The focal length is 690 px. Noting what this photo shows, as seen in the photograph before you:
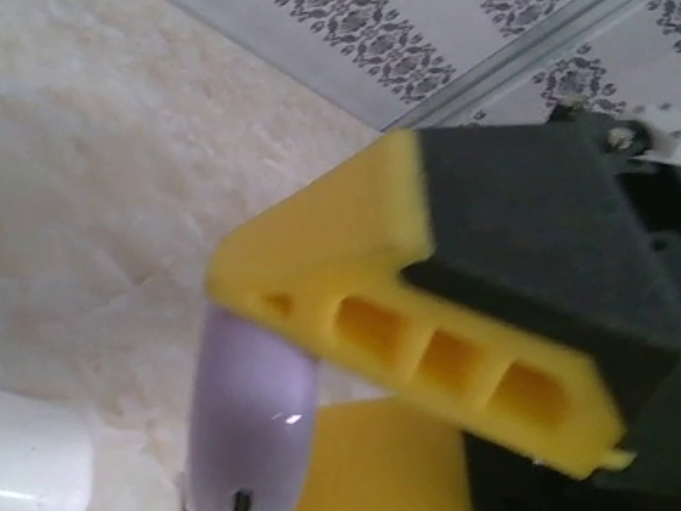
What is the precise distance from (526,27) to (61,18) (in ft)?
1.90

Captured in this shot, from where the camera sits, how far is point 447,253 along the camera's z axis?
0.09 meters

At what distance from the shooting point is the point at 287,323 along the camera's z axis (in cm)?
10.2

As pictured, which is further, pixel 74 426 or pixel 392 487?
pixel 74 426

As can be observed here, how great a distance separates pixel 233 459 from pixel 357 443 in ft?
0.17

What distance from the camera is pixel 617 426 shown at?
8.9 centimetres

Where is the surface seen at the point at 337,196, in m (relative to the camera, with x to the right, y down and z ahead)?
(-0.001, -0.009, 0.106)

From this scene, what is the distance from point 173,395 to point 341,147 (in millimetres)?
426

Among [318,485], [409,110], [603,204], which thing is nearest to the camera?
[603,204]

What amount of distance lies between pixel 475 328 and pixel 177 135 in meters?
0.39

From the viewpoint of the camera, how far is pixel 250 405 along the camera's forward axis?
0.10m

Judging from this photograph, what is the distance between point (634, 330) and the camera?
0.08 metres

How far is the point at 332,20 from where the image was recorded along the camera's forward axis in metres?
0.69

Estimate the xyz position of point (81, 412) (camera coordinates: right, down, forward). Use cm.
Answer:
(-10.6, 6.4, 26.9)

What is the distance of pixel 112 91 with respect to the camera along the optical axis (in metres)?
0.41

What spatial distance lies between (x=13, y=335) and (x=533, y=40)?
726 mm

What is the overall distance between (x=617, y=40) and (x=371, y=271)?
32.09 inches

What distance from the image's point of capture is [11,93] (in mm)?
332

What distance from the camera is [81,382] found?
27.7 cm

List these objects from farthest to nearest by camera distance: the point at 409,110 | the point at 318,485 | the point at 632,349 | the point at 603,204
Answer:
the point at 409,110, the point at 318,485, the point at 603,204, the point at 632,349

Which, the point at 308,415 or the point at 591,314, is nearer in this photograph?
the point at 591,314

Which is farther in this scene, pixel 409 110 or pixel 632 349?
pixel 409 110

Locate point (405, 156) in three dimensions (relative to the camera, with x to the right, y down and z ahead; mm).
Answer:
(10, -15, 108)
